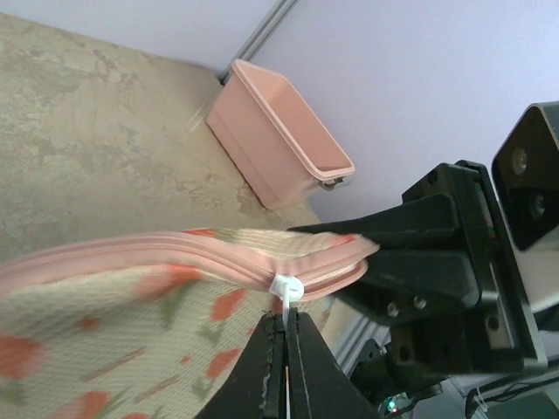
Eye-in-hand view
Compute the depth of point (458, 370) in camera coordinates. 15.5 centimeters
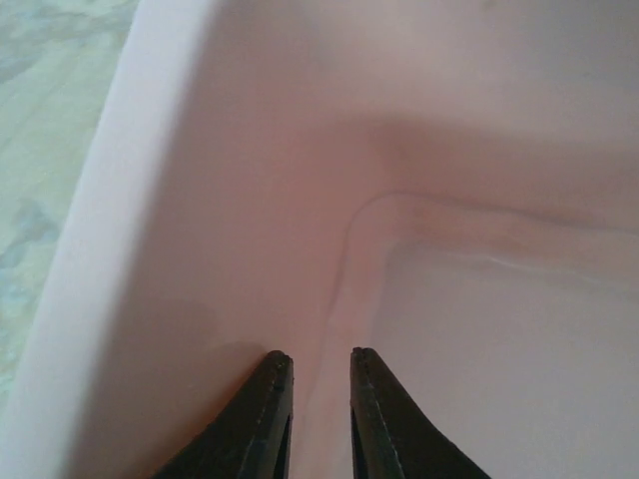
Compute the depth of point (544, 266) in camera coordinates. 16.7 centimeters
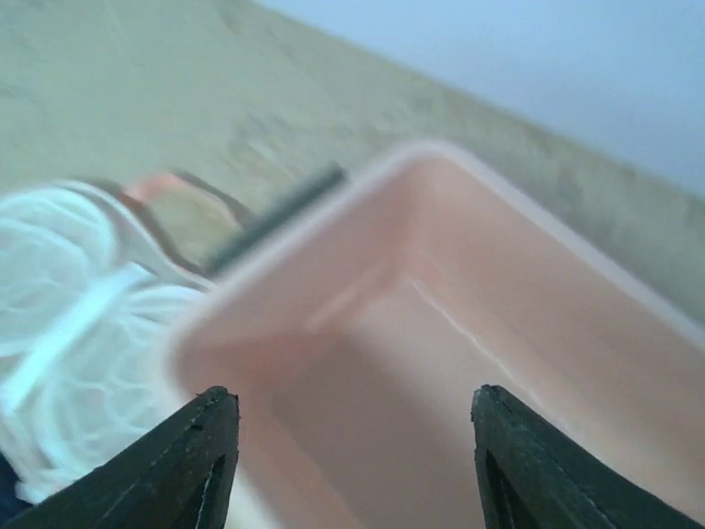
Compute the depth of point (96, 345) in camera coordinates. 33.8 centimeters
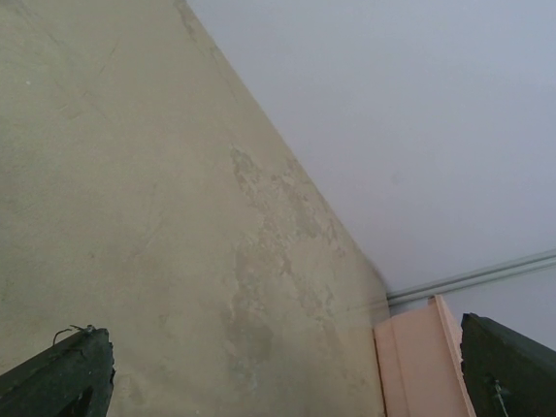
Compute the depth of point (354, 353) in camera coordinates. 62.1 centimeters
